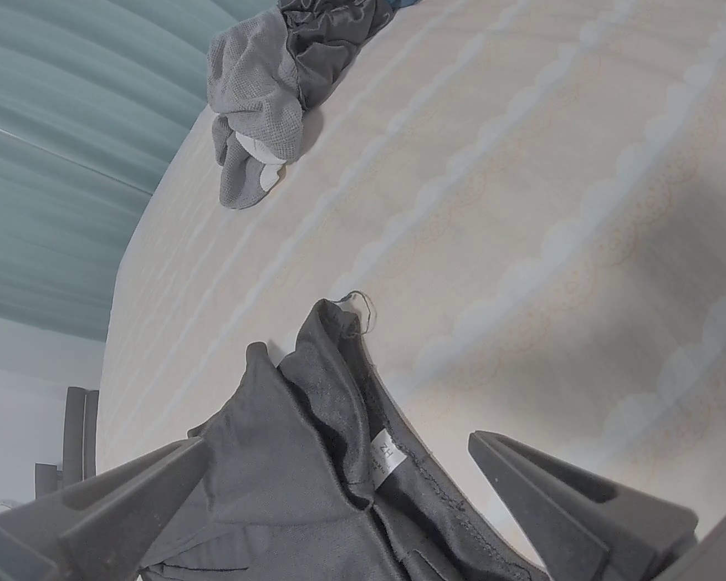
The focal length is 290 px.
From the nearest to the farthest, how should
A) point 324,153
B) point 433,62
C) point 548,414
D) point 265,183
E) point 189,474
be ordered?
1. point 189,474
2. point 548,414
3. point 433,62
4. point 324,153
5. point 265,183

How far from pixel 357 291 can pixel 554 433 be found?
0.13 metres

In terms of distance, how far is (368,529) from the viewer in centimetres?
11.6

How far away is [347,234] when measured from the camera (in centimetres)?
20.5

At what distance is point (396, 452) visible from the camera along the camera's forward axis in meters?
0.14

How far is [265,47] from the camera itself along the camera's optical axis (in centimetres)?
25.2

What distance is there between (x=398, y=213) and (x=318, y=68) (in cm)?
21.8

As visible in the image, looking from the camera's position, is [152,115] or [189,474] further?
[152,115]

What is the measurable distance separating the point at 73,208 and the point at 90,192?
0.15 m

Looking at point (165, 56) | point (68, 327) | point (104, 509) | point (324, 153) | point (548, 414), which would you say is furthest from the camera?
point (68, 327)

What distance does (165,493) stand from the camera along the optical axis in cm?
5.7

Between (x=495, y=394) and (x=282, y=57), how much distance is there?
0.37 metres

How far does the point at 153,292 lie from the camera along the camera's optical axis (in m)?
0.52

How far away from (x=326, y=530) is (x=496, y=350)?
134 millimetres

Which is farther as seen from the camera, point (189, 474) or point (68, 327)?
point (68, 327)

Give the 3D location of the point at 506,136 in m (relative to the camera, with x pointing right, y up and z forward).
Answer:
(0.086, 0.090, 0.150)

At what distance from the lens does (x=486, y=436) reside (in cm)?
8.6

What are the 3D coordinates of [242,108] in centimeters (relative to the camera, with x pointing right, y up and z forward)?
(-11.8, 18.7, 24.8)

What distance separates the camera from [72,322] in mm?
1610

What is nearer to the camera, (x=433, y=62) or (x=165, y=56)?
(x=433, y=62)

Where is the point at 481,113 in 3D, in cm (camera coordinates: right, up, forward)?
(7.9, 11.3, 16.3)

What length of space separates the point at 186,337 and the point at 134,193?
150.6 cm

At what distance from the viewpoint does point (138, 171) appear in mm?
1185
